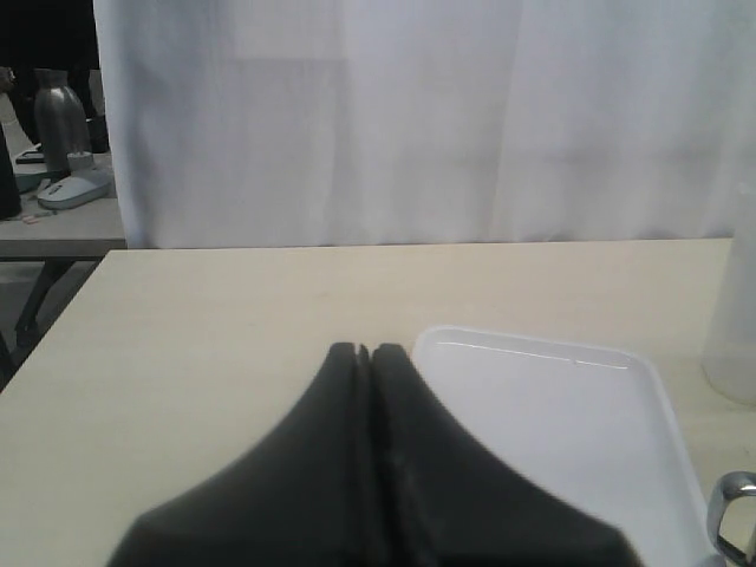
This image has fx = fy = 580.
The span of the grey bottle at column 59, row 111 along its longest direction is 16 centimetres.
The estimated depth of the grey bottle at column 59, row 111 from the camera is 118 centimetres.
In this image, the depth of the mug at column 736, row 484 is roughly 31 centimetres.
